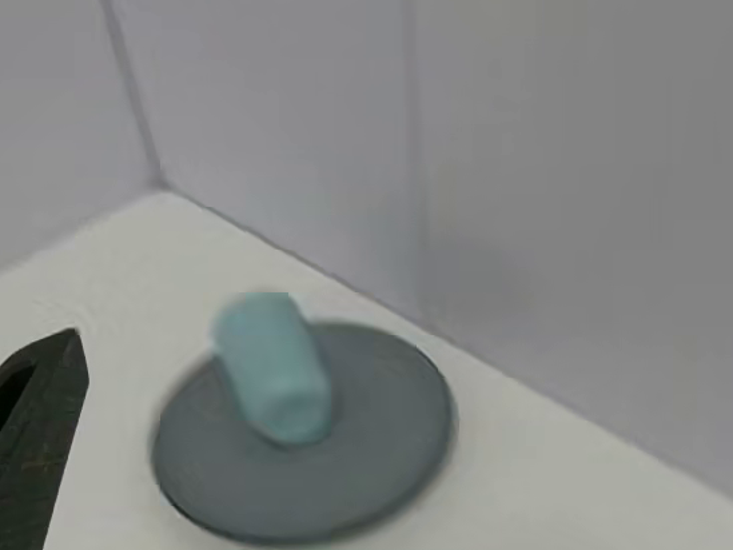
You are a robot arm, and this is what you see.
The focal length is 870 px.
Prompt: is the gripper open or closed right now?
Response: can't tell, only one finger is visible

Prompt: Quick check: width of the object at pixel (274, 367), in cm? Format: JSON
Response: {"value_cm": 7.0}

Prompt: Need depth of the plate at pixel (385, 442) from the camera. (in cm) Format: JSON
Response: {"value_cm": 66.5}

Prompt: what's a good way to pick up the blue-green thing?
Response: grip it gently across its rounded sides

Prompt: What is the length of the object at pixel (274, 367) at its widest or tallest, whichever is longer, in cm? Format: JSON
Response: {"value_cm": 12.6}

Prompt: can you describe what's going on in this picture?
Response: a light blue-green cylindrical object is on or just above a round, flat grey disc on a white surface. plain pale grey walls meet in a corner behind it, and a dark gripper finger pokes in at the left edge. the image is a bit blurry.

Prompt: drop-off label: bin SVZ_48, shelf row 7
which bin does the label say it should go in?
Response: SVZ_48

